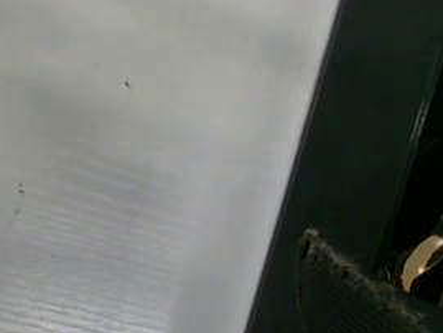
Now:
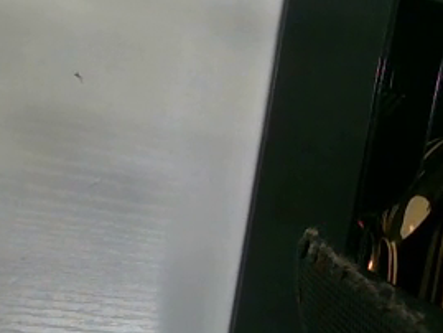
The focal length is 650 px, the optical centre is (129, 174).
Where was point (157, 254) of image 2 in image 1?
[180, 267]
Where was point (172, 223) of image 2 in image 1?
[198, 238]
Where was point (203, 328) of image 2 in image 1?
out of view
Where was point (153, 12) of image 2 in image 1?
[206, 31]
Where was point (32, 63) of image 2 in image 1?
[85, 67]
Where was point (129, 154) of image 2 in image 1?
[166, 166]
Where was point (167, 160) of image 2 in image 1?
[201, 176]
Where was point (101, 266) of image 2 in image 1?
[125, 272]
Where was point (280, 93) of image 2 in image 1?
[317, 124]
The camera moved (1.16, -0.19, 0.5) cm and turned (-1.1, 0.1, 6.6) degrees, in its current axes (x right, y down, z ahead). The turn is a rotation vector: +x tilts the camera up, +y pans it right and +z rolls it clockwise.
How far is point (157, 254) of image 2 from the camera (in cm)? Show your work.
Match in image 1: (180, 267)
Lens distortion: small
With the camera's turn undone = (180, 267) rotated by (1.1, -0.1, -6.6) degrees = (188, 248)
Shift in x = 188 - 157 = 31 px
Pixels from centre = 188 - 129 = 59 px
Depth = (focal length * move right - pixels from centre * move ahead) / shift = (650 * 1.16 - 59 * 0.5) / 31 = (754 - 29.5) / 31 = 724.5 / 31 = 23.4 cm
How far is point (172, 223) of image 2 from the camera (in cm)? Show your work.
Match in image 1: (198, 238)
Lens distortion: small
With the camera's turn undone = (198, 238) rotated by (1.1, -0.1, -6.6) degrees = (203, 217)
Shift in x = 203 - 172 = 31 px
Pixels from centre = 203 - 129 = 74 px
Depth = (focal length * move right - pixels from centre * move ahead) / shift = (650 * 1.16 - 74 * 0.5) / 31 = (754 - 37) / 31 = 717 / 31 = 23.1 cm
